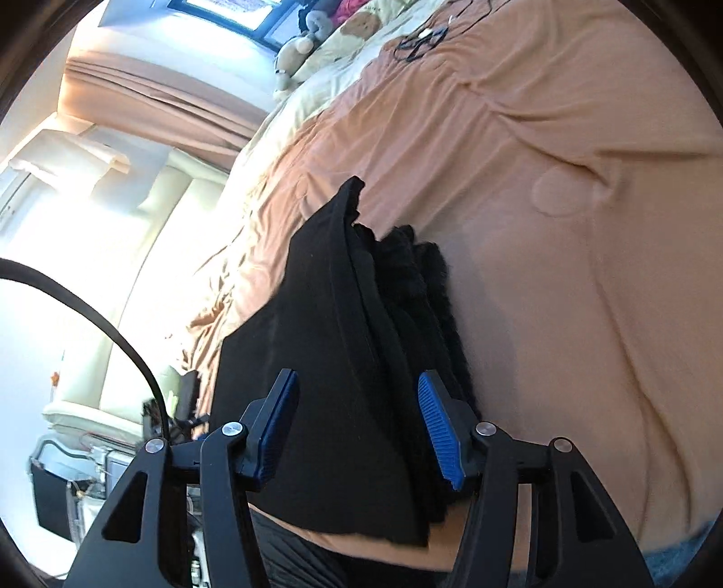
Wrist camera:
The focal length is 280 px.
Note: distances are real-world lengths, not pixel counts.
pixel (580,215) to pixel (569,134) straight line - 97 millimetres
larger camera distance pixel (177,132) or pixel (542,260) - pixel (177,132)
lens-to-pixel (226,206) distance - 1082 millimetres
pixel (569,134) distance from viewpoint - 171 millimetres
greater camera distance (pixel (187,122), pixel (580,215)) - pixel (187,122)
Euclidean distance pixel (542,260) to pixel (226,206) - 1220 millimetres
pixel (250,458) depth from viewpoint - 63 millimetres
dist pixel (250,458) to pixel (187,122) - 1664 millimetres
